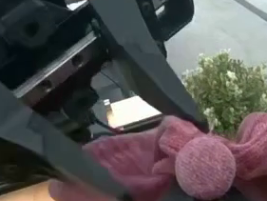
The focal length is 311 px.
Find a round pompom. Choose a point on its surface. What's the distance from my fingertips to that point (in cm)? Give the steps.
Where the fingertips would meet: at (197, 190), depth ≈ 10.9 cm
Round pompom: at (204, 166), depth ≈ 8.8 cm
Forward = object depth − fingertip depth = 8.8 − 10.9 = -2.1 cm
Right of the fingertips ≈ 0.0 cm
Down from the fingertips ≈ -1.0 cm
Straight-line distance = √(forward² + right² + down²) = √((-2.1)² + 0.0² + (-1.0)²) = 2.3 cm
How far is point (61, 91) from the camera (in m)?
0.175
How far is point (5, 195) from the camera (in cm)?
63.4
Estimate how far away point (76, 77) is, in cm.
17.6
